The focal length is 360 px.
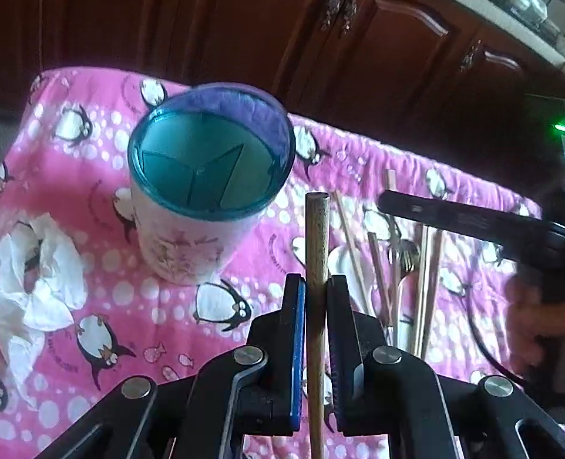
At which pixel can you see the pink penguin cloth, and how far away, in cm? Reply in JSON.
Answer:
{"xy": [141, 334], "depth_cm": 26.9}

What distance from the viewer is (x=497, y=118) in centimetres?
105.1

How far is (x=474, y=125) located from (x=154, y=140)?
3.757 feet

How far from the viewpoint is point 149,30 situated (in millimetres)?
791

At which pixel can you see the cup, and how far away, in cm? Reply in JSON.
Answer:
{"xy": [206, 181], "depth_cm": 29.0}

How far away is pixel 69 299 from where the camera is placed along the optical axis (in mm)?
243

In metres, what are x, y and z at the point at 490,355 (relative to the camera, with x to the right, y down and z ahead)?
(0.237, 0.153, 0.353)

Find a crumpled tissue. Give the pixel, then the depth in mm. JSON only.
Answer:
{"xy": [23, 280], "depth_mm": 235}

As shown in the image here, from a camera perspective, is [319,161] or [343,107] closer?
[319,161]

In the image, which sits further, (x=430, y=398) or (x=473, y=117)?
(x=473, y=117)

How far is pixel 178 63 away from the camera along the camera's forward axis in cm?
87.9

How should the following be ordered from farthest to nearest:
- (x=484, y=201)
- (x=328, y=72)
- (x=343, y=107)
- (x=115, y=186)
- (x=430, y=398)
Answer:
(x=343, y=107), (x=328, y=72), (x=484, y=201), (x=115, y=186), (x=430, y=398)

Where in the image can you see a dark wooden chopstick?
(316, 245)

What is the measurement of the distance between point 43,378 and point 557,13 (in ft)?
6.537

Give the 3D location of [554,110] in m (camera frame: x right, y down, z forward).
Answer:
(0.164, -0.070, 0.165)

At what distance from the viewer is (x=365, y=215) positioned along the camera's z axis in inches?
17.07

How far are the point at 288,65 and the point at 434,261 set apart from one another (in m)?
0.710

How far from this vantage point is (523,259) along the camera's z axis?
0.172 meters

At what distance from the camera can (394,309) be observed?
1.190 feet

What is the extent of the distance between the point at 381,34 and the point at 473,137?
53.6 centimetres

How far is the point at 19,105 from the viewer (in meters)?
0.896
